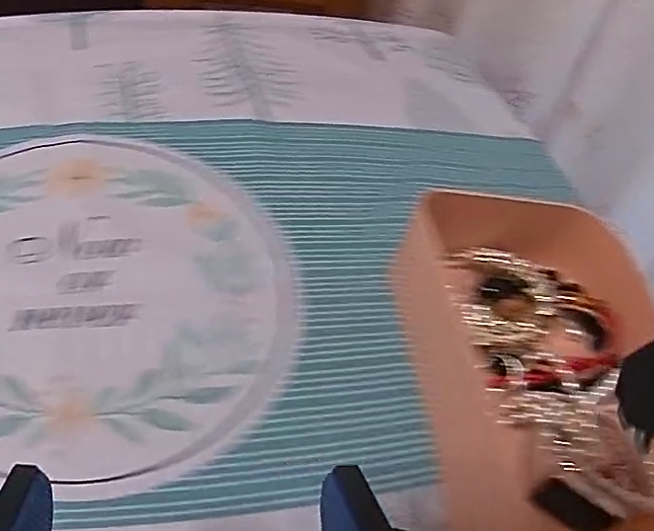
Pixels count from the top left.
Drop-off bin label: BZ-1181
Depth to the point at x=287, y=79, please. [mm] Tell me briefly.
I'd estimate 415 mm.
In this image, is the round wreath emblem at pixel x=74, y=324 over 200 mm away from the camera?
Yes.
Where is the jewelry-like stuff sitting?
It's inside the peach-orange container on the right.
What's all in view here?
A patterned table covering with a round floral design, an open container of shiny jewelry-like items, pale fabric behind, and dark gripper tips.
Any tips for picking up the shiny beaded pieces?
Grip gently, lift slowly, avoid tangling.
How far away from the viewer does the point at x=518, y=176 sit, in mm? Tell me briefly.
It's about 413 mm away.
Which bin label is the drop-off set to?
BZ-1181
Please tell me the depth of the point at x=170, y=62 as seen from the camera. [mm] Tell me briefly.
It's about 395 mm away.
